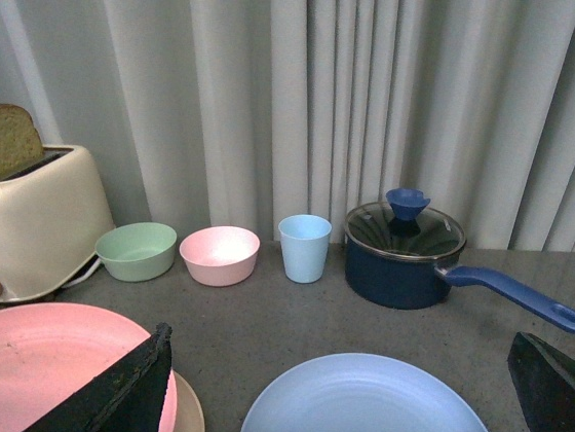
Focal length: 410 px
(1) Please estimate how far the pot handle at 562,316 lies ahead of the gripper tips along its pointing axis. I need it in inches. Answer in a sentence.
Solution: Along the tool axis, the pot handle at 562,316 sits beyond the tool tip by 9.6 inches.
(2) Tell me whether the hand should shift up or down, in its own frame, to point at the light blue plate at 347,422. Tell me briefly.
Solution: Move the gripper down.
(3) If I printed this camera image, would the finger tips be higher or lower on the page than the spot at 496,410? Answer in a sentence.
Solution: In the camera image, the finger tips appear higher than the spot at 496,410.
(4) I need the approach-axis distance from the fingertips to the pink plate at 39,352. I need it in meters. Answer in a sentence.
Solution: In the pointing direction, the distance still to close between the jaws and the pink plate at 39,352 is 0.228 meters.
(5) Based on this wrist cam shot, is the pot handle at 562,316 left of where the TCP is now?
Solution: no
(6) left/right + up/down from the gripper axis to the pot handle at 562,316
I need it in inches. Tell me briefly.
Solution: Move 9.9 inches to the right and 7.5 inches down.
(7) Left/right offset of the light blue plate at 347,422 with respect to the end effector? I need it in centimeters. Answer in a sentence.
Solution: The lateral shift required before the jaws line up with the light blue plate at 347,422 is 3.4 centimeters to the right.
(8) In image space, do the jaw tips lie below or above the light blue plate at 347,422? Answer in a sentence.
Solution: In the photo, the jaw tips are above the light blue plate at 347,422.
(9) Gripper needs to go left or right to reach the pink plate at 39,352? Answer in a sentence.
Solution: With respect to the fingers, the pink plate at 39,352 is located on the left.
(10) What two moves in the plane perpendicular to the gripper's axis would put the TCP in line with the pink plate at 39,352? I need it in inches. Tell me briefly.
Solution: Shift 10.9 inches to the left and 8.8 inches down.
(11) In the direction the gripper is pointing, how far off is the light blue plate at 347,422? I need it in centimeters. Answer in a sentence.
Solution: The fingertips would draw level with the light blue plate at 347,422 after a forward move of 18.1 centimeters.
